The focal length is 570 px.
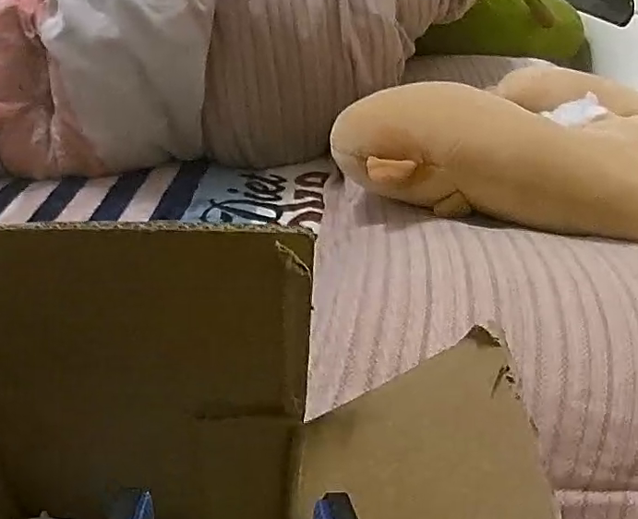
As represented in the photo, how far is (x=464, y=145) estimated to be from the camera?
0.38 meters

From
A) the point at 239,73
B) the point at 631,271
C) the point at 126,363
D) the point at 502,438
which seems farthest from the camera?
the point at 239,73

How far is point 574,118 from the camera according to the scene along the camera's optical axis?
0.45 m

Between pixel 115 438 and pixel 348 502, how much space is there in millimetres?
115

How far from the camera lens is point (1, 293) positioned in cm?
15.6

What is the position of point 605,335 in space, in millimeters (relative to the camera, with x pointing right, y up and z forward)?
(144, -31, 258)

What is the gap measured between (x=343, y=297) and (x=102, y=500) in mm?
178

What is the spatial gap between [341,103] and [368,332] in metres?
0.36

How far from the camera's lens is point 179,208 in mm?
561

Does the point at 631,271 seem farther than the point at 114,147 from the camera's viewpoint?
No

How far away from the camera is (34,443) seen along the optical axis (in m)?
0.19

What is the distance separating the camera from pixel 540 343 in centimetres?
26.1

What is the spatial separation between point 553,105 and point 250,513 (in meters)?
0.46

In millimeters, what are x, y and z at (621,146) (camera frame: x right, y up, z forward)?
(232, 94, 386)

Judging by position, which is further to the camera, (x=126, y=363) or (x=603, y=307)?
(x=603, y=307)

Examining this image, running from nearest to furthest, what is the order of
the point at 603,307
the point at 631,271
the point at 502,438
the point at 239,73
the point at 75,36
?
1. the point at 502,438
2. the point at 603,307
3. the point at 631,271
4. the point at 75,36
5. the point at 239,73

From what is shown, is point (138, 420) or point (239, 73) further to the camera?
point (239, 73)

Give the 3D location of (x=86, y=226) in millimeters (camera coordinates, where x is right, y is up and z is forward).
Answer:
(-62, 10, 145)

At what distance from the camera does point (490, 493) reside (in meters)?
0.11

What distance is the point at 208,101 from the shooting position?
1.854ft

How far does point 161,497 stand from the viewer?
203mm

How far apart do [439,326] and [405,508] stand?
0.17 metres

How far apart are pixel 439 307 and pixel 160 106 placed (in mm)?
390
